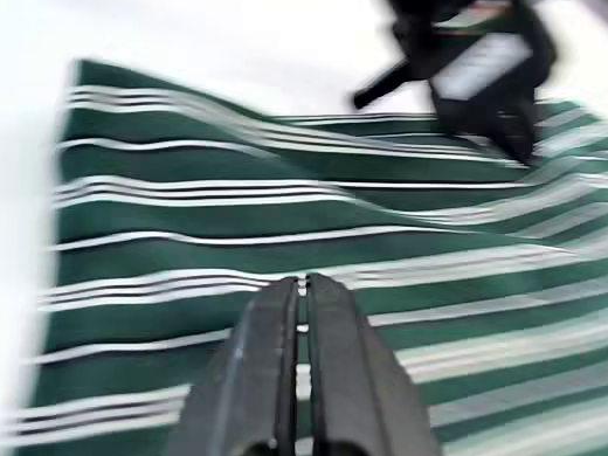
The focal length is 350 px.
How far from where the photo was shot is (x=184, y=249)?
0.160 meters

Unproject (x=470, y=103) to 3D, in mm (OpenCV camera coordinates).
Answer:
(79, -59, 168)

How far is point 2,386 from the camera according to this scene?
13.0 centimetres

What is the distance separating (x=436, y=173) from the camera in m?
0.214

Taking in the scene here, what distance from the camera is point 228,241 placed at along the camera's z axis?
0.548 feet

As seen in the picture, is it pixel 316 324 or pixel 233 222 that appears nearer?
pixel 316 324

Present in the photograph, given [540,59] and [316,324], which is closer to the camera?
[316,324]

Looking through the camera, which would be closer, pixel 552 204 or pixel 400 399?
pixel 400 399

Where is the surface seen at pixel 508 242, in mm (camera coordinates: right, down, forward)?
(115, 8, 196)

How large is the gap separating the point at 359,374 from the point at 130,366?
0.113m

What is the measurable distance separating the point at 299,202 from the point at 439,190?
88 mm

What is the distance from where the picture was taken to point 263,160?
0.617 ft

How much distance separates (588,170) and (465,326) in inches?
6.84

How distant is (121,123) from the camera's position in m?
0.176

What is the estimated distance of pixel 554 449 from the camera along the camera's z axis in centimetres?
14.9

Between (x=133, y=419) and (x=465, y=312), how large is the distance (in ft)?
0.495

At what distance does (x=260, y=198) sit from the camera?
0.178 metres

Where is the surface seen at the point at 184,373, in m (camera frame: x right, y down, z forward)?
(-0.047, 0.057, 0.139)

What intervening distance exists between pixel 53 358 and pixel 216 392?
115mm

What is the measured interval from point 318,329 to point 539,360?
0.155m

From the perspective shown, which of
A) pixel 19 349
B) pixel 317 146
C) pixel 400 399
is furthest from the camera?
pixel 317 146

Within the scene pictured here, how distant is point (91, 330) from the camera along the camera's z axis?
5.62 inches

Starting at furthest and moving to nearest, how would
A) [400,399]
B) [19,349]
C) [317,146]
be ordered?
1. [317,146]
2. [19,349]
3. [400,399]
